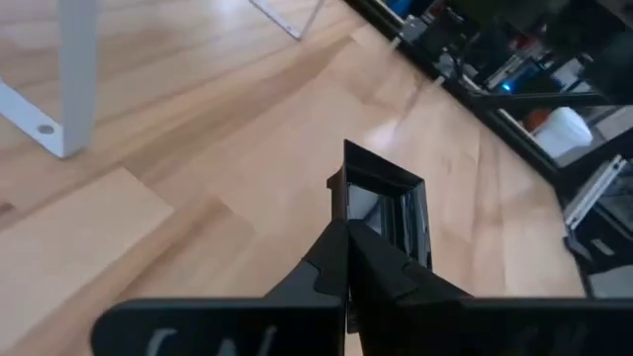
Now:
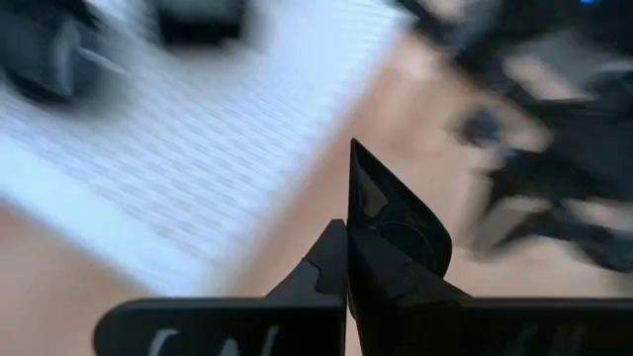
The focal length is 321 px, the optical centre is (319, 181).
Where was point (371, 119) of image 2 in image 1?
[343, 70]
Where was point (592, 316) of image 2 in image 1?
on the gripper
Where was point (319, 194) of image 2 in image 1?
[288, 108]
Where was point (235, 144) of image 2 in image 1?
out of view
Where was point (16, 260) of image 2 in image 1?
out of view
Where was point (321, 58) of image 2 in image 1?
out of view
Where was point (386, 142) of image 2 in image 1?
[359, 92]
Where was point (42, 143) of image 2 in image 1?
out of view
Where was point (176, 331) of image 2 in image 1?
on the gripper
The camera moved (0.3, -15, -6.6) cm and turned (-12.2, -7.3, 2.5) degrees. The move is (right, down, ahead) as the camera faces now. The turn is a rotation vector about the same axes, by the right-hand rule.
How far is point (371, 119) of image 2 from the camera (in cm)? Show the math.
Match in image 1: (343, 70)
Lens distortion: small
Corrected for the turn = (343, 70) rotated by (12.2, 7.3, -2.5) degrees = (383, -19)
Shift in y = -19 − 119 = -138 px
Pixels from centre = -19 − 181 = -200 px
Depth = (focal length × move down − pixels from centre × move ahead) / shift = (321 × (-15) − (-200) × (-6.6)) / (-138) = (-4815 − 1320) / (-138) = -6135 / (-138) = 44.5 cm
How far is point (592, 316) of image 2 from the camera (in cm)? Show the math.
Match in image 1: it moves with the camera, so can't triangulate
Depth by eye ≈ 3.5 cm
